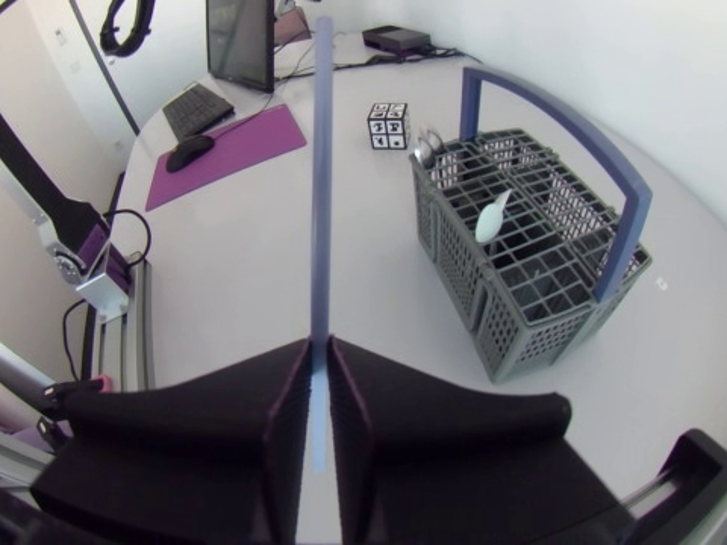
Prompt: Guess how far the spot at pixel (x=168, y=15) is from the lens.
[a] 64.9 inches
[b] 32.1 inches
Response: a

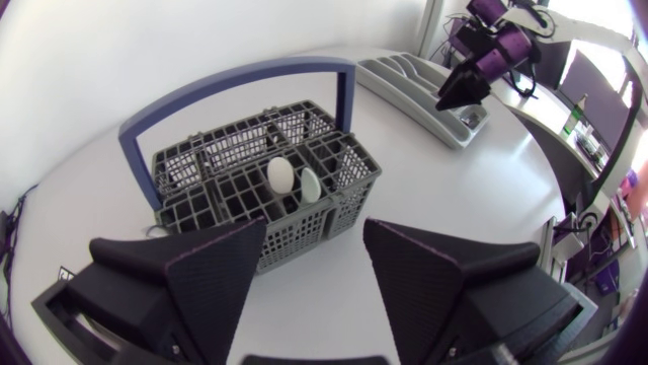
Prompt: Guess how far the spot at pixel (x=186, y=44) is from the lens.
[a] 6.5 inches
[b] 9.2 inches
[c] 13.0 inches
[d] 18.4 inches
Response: d

